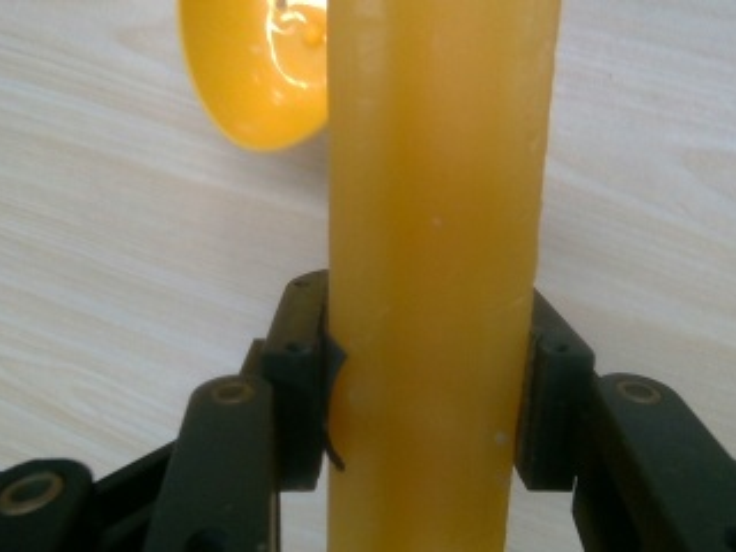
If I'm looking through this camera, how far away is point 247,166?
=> About 21.7 cm.
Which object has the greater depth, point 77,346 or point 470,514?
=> Point 77,346.
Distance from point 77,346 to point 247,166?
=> About 13.1 cm.
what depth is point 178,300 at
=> About 23.5 cm.
